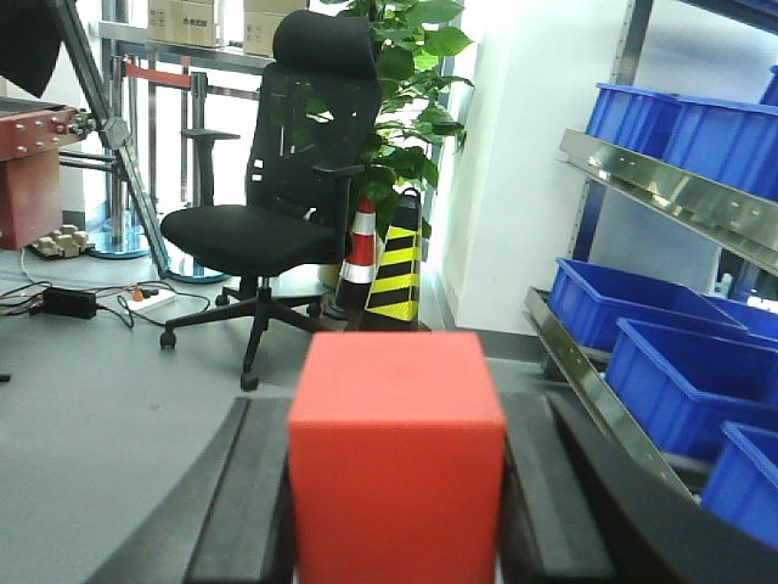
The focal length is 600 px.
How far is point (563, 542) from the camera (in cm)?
7.3
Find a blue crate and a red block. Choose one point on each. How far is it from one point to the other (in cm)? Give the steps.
Blue crate: pixel (592, 295), depth ≈ 164.2 cm
Red block: pixel (398, 420), depth ≈ 8.1 cm
Gap in the image plane ≈ 55.4 cm
Depth gap = 164.2 - 8.1 = 156.1 cm
Straight-line distance = sqrt(gap in the image plane^2 + depth gap^2) = sqrt(55.4^2 + 156.1^2) = 165.6 cm
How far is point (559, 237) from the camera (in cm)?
214.6
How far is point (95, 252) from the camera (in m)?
2.783
